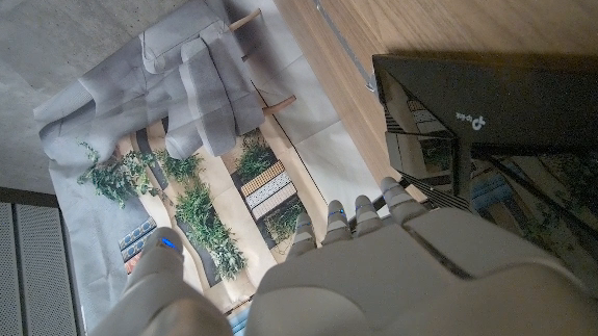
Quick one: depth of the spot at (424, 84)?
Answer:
0.168 m
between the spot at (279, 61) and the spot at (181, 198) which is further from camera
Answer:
the spot at (279, 61)
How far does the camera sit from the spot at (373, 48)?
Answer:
0.273 m
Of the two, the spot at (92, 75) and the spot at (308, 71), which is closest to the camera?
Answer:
the spot at (308, 71)
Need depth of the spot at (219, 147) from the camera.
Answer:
0.632 m
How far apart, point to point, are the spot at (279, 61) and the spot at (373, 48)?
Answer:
0.514 m
